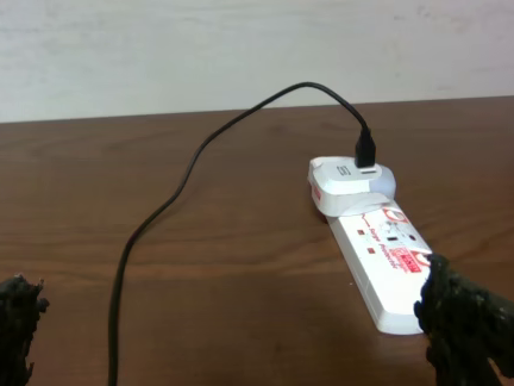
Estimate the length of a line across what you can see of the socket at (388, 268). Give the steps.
Actual size ≈ 6.4 cm
Edges: (356, 283), (429, 250)
Size in pixels = √((429 - 356)² + (283 - 250)²) = 80 px
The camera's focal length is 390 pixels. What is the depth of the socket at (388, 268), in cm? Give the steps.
Distance = focal length · actual size / size in pixels = 390 · 6.4 / 80 = 31.2 cm
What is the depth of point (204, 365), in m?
0.26
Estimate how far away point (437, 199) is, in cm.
39.7
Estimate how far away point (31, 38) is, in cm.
55.7
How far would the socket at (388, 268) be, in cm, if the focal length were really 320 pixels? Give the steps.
Distance = focal length · actual size / size in pixels = 320 · 6.4 / 80 = 25.6 cm
